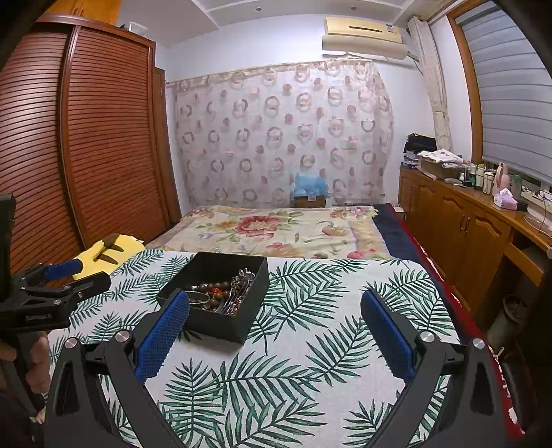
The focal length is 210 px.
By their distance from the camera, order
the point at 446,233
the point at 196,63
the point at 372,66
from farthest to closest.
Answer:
the point at 196,63
the point at 372,66
the point at 446,233

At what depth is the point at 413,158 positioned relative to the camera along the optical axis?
165.0cm

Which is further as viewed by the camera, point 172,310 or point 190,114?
point 190,114

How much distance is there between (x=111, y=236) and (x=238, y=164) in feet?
5.436

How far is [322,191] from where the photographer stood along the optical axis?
2.032 meters

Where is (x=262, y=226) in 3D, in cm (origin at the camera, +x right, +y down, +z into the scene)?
(-7.6, -3.5, 128.9)

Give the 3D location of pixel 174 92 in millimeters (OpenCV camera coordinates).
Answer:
(-1144, -1597, 1824)

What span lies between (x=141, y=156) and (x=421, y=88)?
265.0 cm

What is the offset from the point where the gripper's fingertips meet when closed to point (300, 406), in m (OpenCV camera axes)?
(0.025, 0.140, 0.032)

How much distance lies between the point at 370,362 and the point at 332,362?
4.5cm

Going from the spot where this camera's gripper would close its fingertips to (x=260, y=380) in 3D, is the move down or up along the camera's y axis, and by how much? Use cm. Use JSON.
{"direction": "down", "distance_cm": 12.9}

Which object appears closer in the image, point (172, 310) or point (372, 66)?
point (172, 310)

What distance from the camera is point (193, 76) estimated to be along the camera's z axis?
175.6 centimetres

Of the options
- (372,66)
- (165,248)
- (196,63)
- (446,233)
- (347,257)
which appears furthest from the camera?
(196,63)

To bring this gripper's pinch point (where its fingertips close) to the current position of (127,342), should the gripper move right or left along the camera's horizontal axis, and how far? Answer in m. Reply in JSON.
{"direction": "left", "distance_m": 0.057}

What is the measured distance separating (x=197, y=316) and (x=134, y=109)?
1.338 meters

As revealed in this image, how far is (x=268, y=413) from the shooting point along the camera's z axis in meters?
0.157

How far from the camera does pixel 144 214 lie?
113.6 cm

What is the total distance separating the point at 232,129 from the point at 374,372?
88.18 inches

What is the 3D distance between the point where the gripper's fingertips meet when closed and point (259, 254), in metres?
0.837

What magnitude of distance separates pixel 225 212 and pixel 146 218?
0.569 m

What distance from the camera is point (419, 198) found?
155.0 cm

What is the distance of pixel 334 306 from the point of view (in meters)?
0.291

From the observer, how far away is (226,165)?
7.020 ft

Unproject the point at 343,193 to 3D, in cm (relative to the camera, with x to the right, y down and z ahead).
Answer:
(70.3, -40.0, 209.2)

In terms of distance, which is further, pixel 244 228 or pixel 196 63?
pixel 196 63

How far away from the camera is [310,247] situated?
1011 mm
